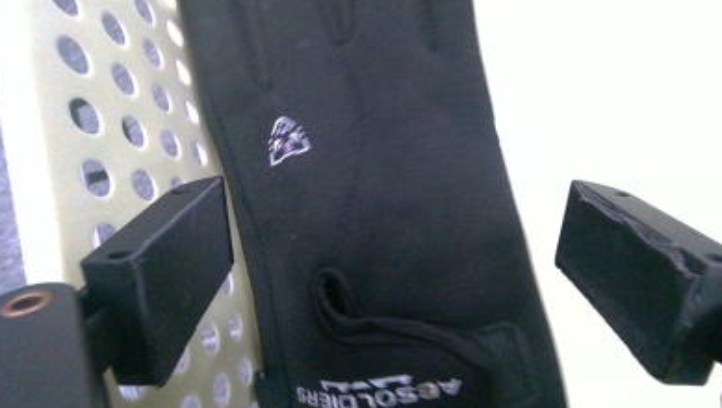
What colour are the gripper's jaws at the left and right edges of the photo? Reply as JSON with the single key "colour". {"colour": "black"}
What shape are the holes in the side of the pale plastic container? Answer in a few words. Round
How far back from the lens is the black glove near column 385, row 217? The picture puts the black glove near column 385, row 217 at a depth of 11.8 cm.
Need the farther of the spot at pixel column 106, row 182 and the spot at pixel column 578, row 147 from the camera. Of the spot at pixel column 106, row 182 and the spot at pixel column 578, row 147, the one sitting further away is the spot at pixel column 578, row 147.
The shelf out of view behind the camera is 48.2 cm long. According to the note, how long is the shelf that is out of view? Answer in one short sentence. The shelf is 48.2 cm long.
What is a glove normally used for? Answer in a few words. Covering and protecting a hand
